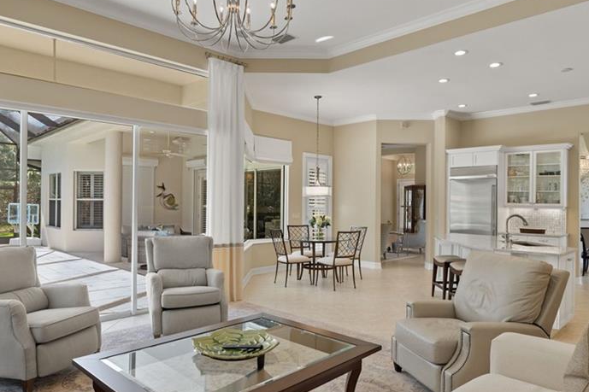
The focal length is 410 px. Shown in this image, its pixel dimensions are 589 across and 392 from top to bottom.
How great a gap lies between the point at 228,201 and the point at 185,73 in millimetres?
1755

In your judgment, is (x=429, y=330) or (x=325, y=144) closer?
(x=429, y=330)

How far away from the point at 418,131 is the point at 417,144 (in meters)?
0.30

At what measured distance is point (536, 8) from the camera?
3919mm

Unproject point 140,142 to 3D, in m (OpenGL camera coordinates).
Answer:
(-1.88, 0.65, -5.13)

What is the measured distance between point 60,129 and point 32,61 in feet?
2.25

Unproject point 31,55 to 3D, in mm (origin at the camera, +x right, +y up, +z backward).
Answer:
(-2604, 1389, -4199)

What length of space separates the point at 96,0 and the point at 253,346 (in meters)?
3.98

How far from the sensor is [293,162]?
8.28 meters

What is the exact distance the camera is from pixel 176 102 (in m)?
5.39

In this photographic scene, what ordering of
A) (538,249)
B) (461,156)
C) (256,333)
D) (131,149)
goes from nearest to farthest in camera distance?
(256,333)
(538,249)
(131,149)
(461,156)

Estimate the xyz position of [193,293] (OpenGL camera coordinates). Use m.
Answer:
(-0.94, -0.91, -3.84)

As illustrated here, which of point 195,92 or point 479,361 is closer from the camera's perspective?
point 479,361

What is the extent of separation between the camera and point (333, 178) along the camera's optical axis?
355 inches

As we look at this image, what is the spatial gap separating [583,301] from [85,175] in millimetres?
6582

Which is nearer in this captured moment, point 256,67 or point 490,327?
point 490,327

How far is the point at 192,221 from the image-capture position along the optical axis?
5682 millimetres

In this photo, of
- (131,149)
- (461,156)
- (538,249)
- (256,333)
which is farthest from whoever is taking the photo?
(461,156)

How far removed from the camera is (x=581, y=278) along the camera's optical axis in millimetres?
7078

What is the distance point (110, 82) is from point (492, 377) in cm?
468

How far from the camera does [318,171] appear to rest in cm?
853

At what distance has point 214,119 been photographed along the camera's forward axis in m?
5.39

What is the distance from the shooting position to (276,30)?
16.3ft
